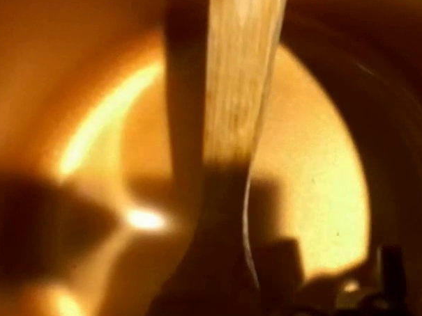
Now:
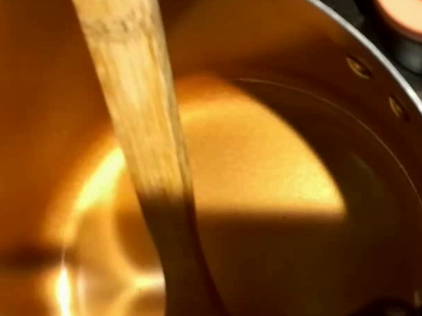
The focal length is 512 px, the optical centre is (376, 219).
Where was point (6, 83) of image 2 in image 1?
out of view
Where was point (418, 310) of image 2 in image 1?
on the gripper
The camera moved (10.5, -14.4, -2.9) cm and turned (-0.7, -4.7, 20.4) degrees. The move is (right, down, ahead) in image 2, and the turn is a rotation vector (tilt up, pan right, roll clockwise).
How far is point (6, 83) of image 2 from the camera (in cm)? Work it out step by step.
Same point in image 1: out of view, so can't triangulate
Depth by eye ≈ 17.3 cm
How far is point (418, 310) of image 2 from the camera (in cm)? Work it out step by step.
Same point in image 1: it moves with the camera, so can't triangulate
Depth by eye ≈ 12.9 cm
